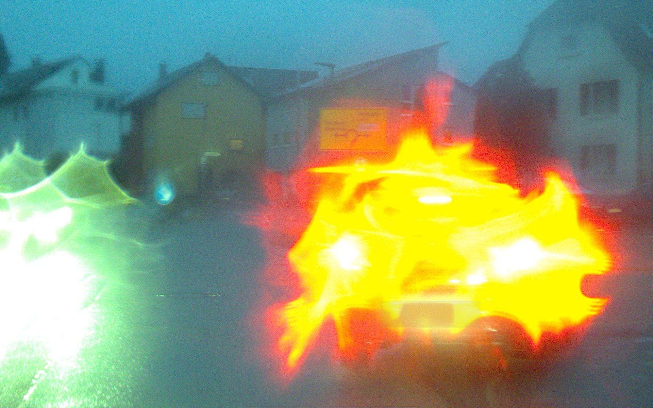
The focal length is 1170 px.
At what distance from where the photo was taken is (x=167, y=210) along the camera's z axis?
37588 millimetres

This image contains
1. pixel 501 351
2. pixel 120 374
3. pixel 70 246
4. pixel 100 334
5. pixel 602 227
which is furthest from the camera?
pixel 602 227

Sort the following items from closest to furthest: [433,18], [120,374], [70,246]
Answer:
1. [120,374]
2. [70,246]
3. [433,18]

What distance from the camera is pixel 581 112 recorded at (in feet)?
164

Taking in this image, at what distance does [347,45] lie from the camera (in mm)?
31955

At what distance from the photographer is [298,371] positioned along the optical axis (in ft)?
28.1

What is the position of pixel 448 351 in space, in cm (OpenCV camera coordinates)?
(87, 107, 824)

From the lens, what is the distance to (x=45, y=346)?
1052 centimetres

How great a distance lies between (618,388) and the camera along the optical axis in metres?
8.37

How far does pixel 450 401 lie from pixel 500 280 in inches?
36.2

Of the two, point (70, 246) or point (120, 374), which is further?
point (70, 246)

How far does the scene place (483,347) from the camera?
27.0 feet

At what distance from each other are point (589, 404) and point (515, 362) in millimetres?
609

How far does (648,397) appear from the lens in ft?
26.5

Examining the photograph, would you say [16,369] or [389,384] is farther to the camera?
[16,369]

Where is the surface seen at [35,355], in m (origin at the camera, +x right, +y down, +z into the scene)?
(-2.46, 1.31, 9.92)

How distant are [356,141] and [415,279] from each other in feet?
78.3

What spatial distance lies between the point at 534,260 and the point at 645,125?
40.3 meters

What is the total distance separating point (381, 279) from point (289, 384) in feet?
3.58

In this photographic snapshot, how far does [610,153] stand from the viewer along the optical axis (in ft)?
160

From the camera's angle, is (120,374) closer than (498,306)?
No

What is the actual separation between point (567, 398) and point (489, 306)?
0.83 m

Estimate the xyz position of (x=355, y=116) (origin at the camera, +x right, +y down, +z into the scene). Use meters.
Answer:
(0.86, -2.28, 32.11)
